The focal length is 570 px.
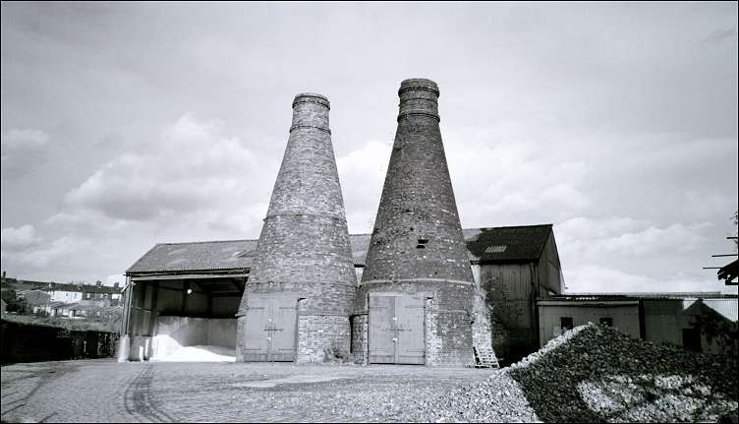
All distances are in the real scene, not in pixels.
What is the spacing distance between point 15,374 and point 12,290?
139ft

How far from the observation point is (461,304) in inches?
691

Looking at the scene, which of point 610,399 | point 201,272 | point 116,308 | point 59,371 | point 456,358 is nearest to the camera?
point 610,399

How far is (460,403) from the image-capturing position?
8258 millimetres

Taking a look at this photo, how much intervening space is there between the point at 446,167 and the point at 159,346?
16.5 meters

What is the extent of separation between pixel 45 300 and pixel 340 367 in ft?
193

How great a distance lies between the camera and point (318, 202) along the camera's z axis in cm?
1923

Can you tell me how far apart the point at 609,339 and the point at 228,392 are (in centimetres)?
802

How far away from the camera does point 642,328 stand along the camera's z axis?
20.4 meters

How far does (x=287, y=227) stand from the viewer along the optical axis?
18812 millimetres

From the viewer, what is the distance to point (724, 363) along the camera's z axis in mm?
11203

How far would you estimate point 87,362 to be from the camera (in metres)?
19.8

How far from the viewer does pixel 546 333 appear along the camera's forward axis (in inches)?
858

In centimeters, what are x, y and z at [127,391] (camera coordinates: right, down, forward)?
(-412, 304, 974)

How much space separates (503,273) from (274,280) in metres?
10.6

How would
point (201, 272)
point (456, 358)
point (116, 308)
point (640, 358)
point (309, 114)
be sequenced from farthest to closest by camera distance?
point (116, 308)
point (201, 272)
point (309, 114)
point (456, 358)
point (640, 358)

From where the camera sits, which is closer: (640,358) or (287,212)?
(640,358)

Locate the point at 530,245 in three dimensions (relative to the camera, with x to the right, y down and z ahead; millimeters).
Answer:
(7021, 1460, 25031)

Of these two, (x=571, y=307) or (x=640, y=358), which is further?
(x=571, y=307)

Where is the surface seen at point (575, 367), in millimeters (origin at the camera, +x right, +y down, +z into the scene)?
(3911, 2950, 10883)

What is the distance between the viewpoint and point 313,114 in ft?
66.5

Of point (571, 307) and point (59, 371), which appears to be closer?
point (59, 371)

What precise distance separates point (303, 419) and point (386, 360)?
10.0m
